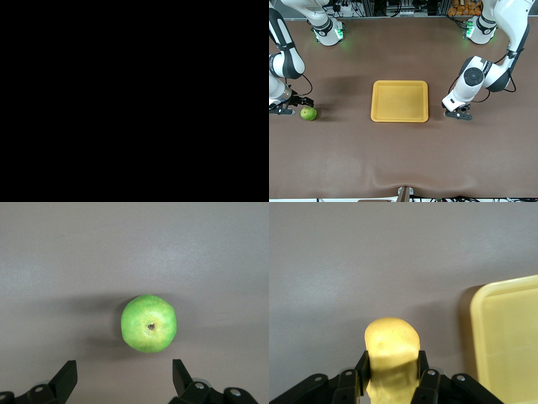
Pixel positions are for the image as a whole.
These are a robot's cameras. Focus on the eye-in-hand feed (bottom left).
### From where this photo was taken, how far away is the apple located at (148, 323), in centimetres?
around 20 centimetres

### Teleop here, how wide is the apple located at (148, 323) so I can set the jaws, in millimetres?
around 71 millimetres

